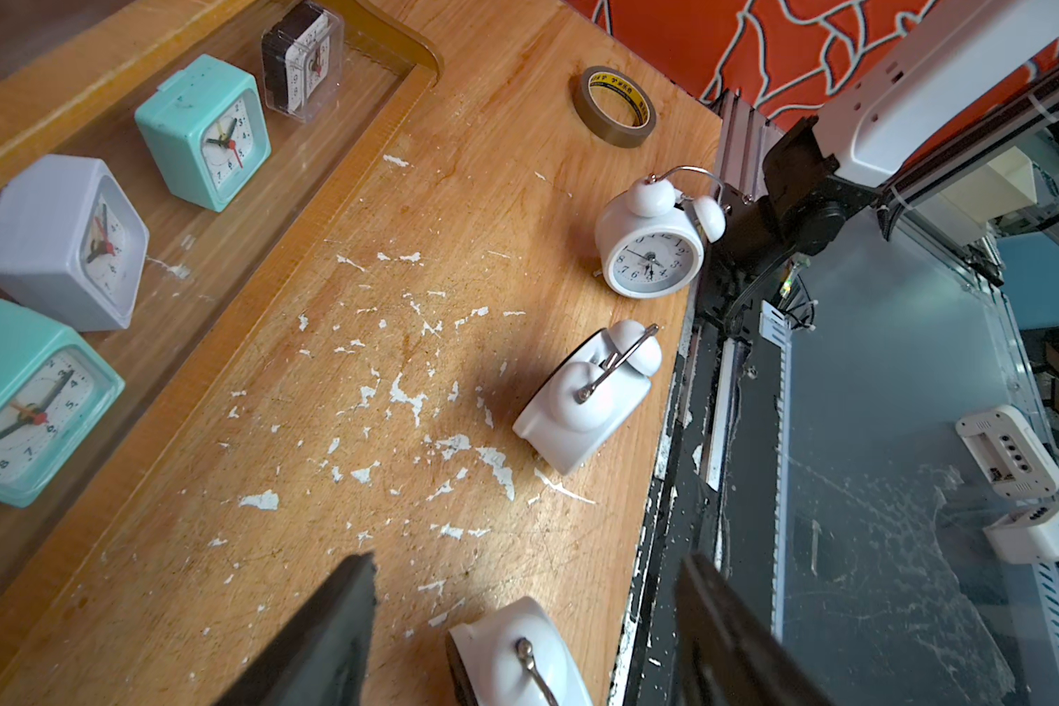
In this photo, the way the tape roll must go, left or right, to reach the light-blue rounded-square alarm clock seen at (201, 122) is left.
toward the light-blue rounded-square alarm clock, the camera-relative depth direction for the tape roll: closer
